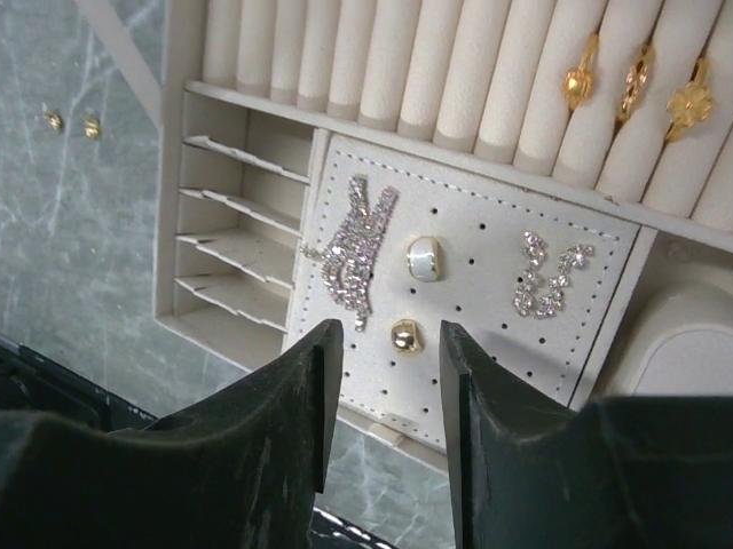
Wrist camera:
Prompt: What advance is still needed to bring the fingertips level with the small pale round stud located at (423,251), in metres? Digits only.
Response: 0.026

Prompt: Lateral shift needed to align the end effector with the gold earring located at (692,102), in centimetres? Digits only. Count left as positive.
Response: -7.6

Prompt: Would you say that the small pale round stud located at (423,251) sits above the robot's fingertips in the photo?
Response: yes

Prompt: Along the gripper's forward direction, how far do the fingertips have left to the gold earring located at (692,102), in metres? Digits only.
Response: 0.030

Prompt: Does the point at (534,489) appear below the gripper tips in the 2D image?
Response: yes

